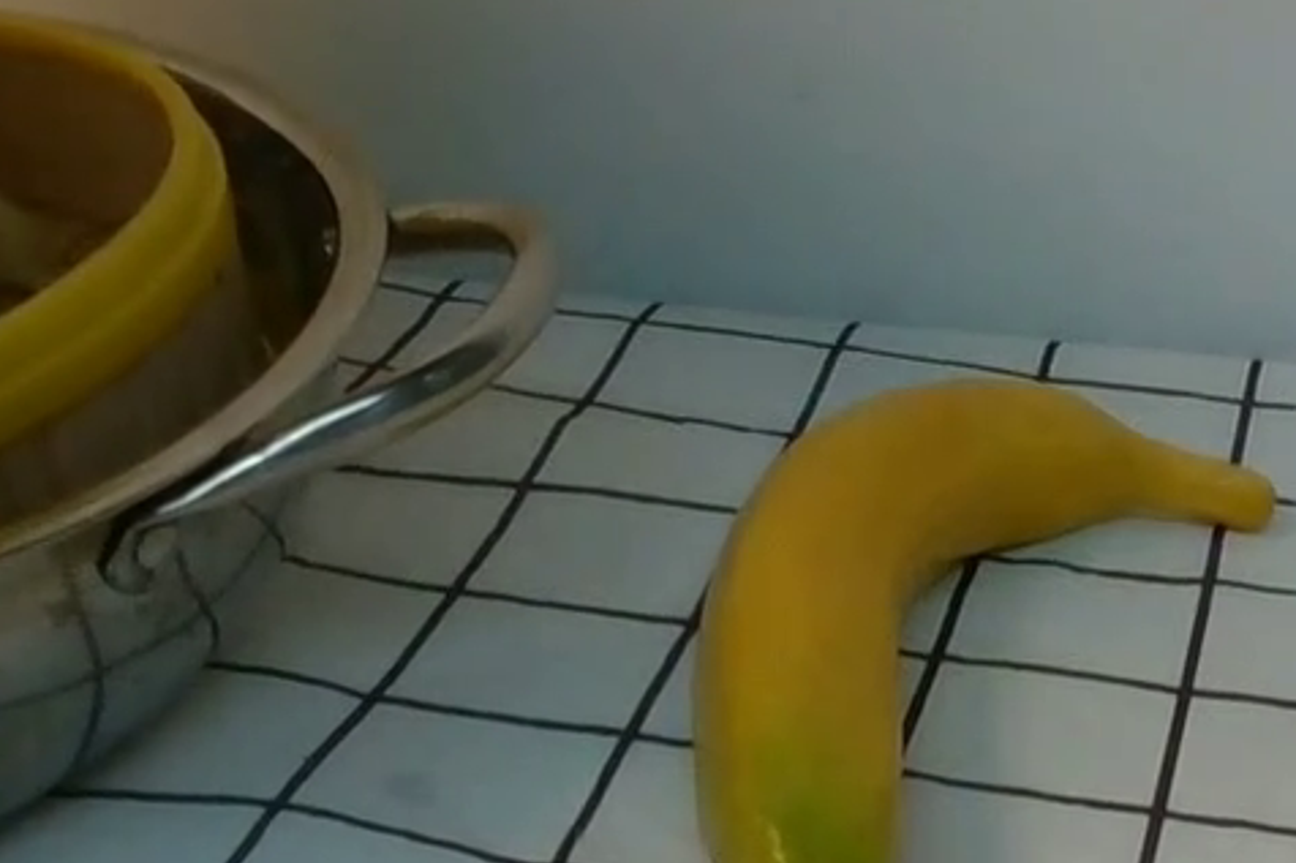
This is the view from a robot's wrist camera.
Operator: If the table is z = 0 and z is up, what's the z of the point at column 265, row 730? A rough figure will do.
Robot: About 0.00 metres
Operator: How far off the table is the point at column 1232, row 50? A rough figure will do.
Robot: About 0.07 metres
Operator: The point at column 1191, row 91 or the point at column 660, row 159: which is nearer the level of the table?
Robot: The point at column 660, row 159
